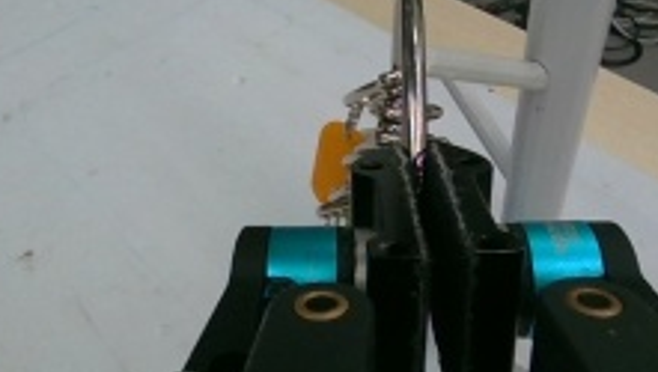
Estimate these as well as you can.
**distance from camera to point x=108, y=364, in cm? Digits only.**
28

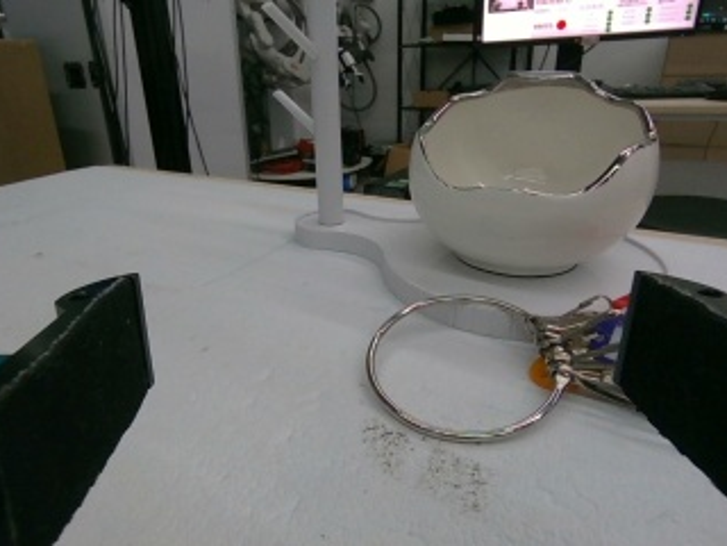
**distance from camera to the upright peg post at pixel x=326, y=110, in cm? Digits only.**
35

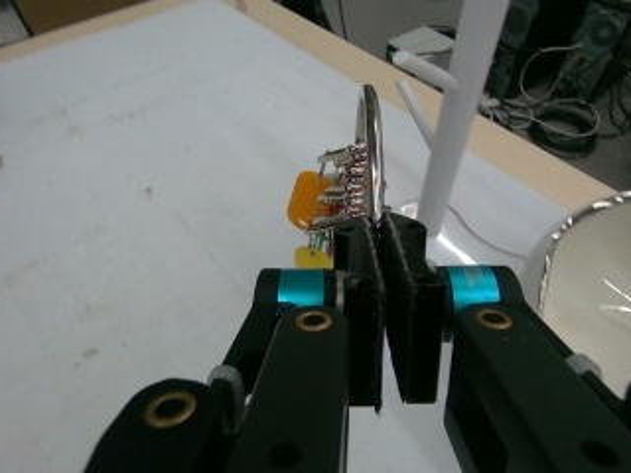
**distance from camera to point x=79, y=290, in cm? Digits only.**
30

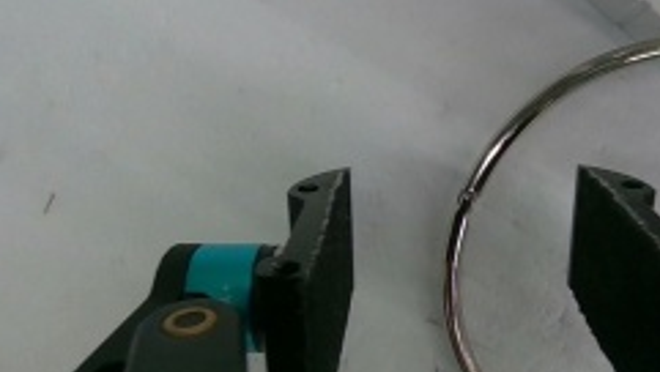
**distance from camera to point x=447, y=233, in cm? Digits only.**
12

